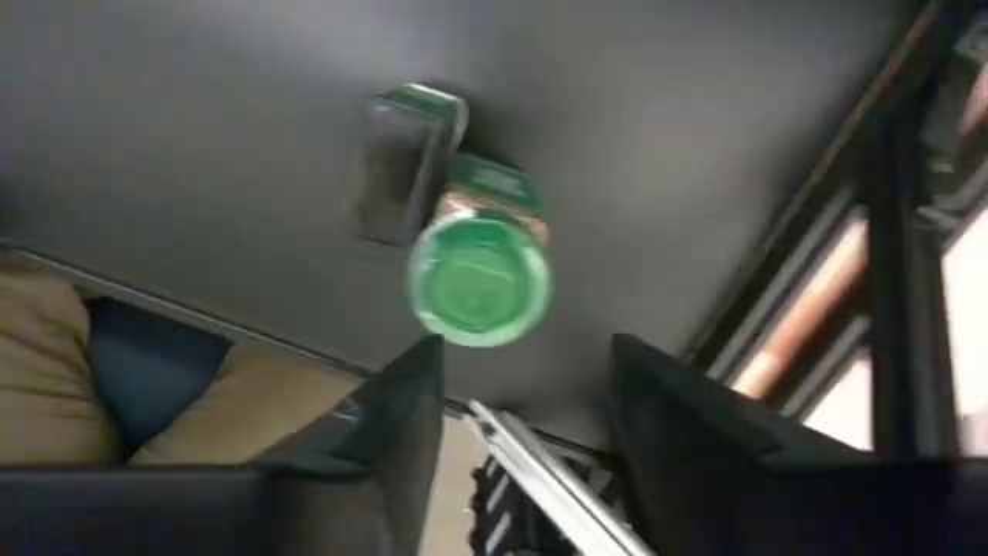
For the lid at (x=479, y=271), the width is 43 mm.
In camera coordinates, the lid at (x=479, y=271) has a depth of 152 mm.
